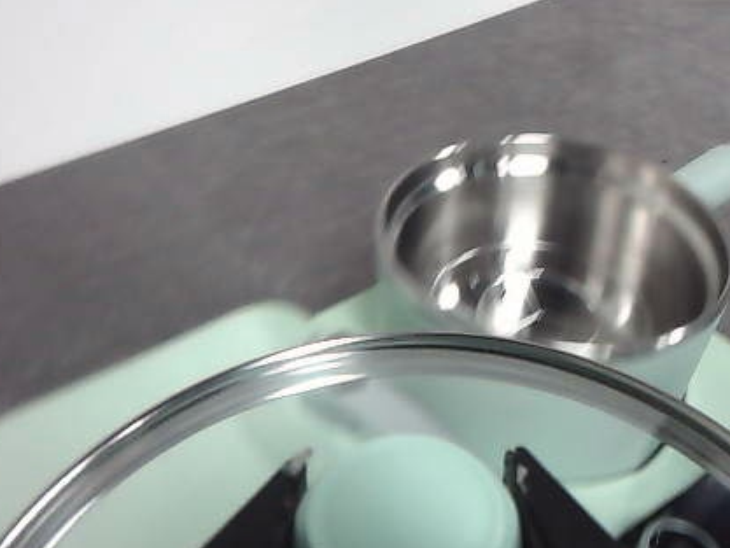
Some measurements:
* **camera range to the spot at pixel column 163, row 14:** 63.3 cm
